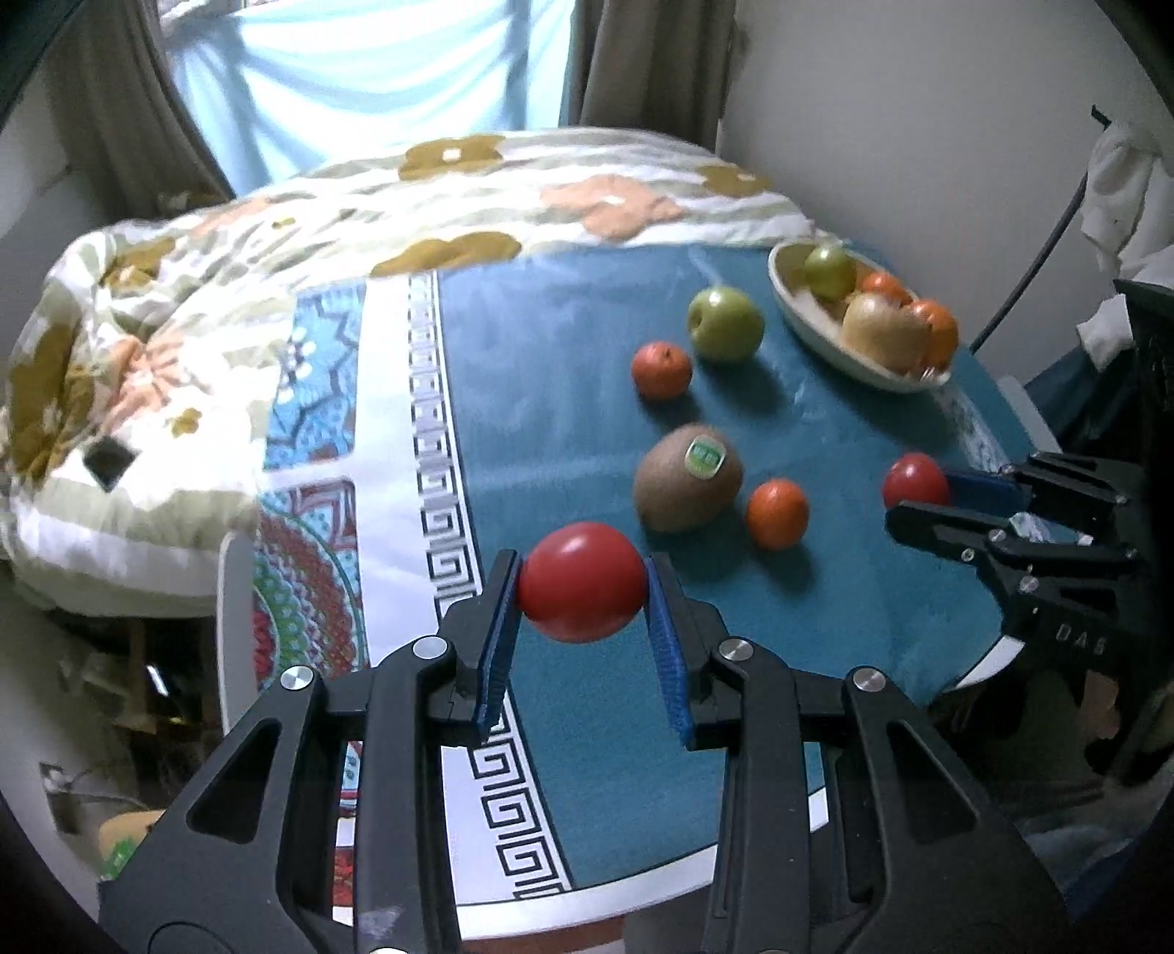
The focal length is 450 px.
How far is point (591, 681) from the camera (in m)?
0.186
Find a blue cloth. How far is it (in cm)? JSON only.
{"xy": [381, 87], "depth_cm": 96.5}
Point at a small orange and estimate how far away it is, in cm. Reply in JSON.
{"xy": [776, 511], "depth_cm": 21.2}
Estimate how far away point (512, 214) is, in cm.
74.7
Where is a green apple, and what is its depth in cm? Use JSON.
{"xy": [727, 326], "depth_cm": 27.6}
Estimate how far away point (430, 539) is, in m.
0.219
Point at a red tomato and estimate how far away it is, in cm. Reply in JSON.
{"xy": [585, 581], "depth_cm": 10.2}
